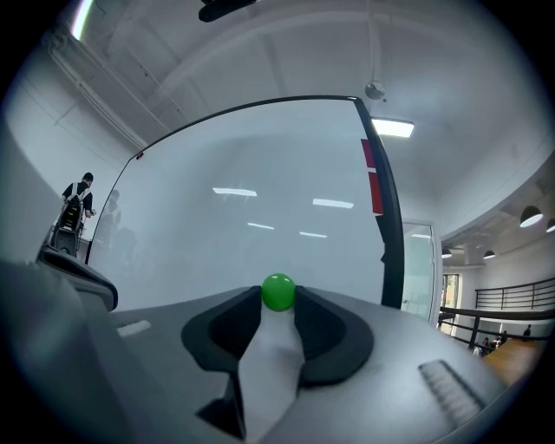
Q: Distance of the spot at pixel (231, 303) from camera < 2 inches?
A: No
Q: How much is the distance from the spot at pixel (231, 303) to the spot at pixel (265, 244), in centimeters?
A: I get 6.2 centimeters.
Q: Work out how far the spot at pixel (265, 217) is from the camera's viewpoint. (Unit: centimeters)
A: 13.5 centimeters or so.
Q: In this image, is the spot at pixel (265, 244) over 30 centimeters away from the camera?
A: No
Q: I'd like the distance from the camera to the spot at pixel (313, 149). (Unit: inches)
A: It's 6.2 inches away.
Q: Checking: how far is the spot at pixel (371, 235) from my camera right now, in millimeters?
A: It's roughly 105 millimeters from the lens.
